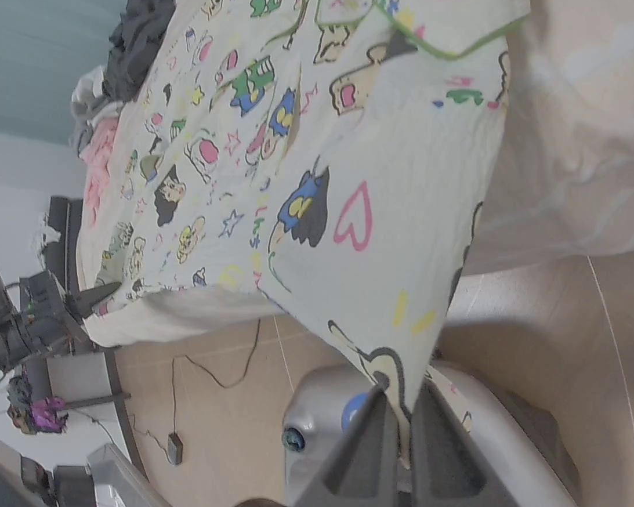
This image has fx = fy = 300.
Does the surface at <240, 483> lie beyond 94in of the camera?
no
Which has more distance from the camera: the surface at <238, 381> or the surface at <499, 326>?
surface at <238, 381>
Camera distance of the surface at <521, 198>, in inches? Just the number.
6
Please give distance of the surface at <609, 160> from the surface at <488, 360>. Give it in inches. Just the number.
19
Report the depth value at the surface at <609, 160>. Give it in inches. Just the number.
4
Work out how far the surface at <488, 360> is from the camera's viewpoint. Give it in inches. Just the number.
19
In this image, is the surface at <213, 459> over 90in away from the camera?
no
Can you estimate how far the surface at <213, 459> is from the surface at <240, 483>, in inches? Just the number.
7
